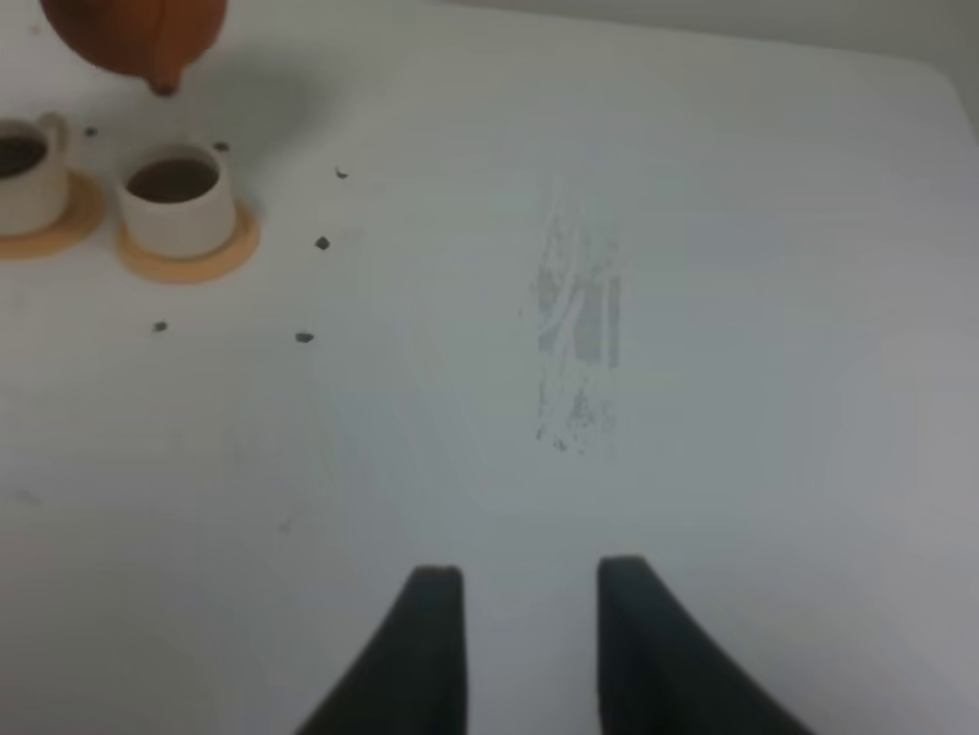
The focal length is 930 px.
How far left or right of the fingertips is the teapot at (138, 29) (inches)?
left by 5.8
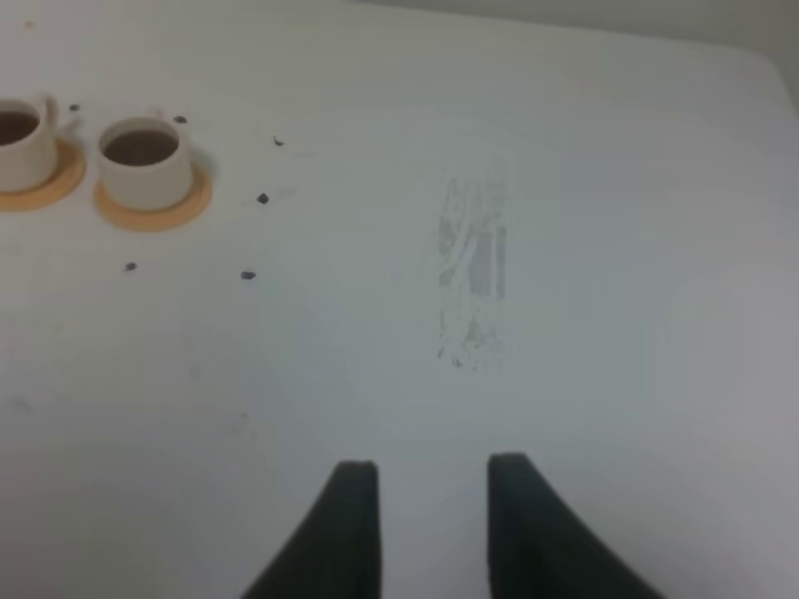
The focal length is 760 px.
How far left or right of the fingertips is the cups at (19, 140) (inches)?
left by 8.9
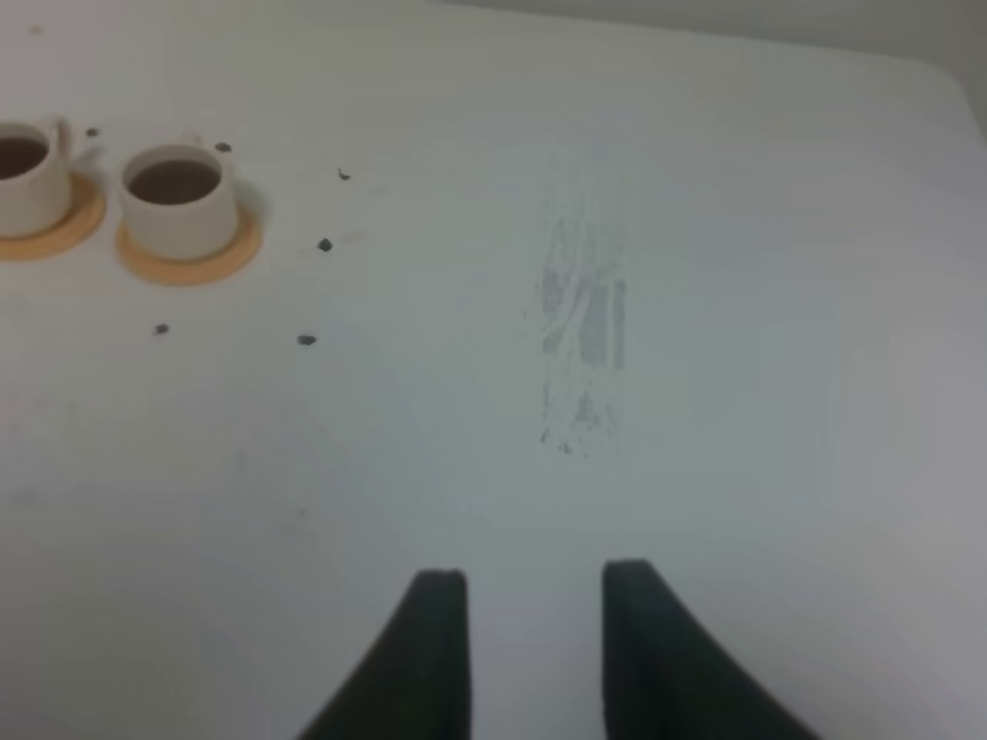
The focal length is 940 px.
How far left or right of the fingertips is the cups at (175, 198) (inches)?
left by 6.3
